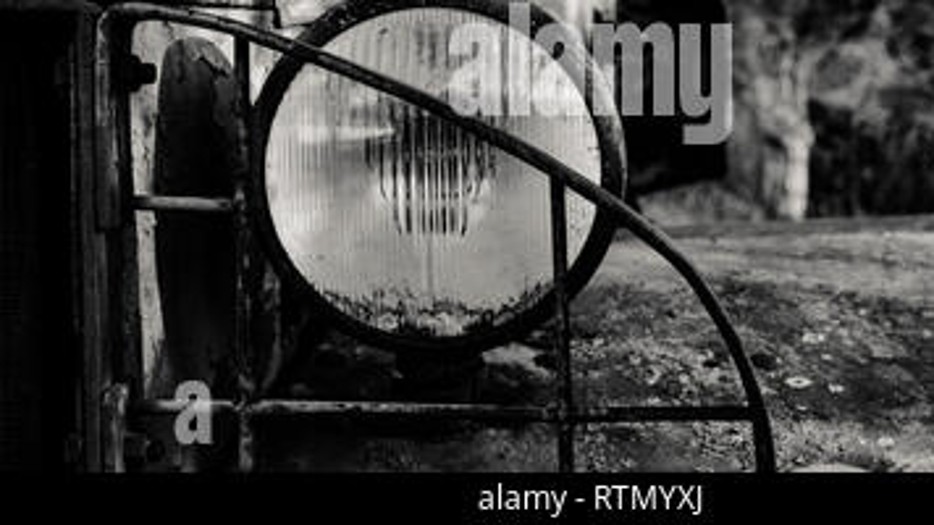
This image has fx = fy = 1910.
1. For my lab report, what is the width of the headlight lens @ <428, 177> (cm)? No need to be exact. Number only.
18
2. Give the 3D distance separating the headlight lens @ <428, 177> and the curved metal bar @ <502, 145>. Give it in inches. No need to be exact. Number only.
2
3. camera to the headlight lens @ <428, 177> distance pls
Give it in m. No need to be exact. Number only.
1.04
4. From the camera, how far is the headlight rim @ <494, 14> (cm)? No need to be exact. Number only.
105
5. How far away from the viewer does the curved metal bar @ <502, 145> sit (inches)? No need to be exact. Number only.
40
